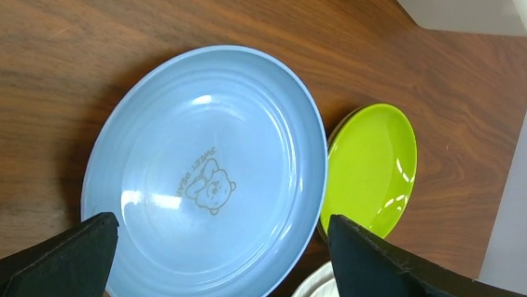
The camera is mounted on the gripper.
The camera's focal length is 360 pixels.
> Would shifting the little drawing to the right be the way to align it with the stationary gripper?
yes
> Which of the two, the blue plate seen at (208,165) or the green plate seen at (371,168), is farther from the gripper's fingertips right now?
the green plate
